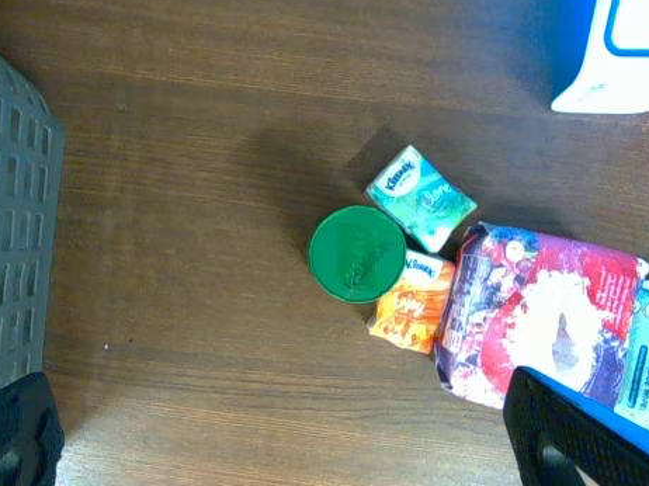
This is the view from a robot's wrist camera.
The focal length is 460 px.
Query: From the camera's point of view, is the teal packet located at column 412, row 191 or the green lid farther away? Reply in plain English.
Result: The teal packet, by depth.
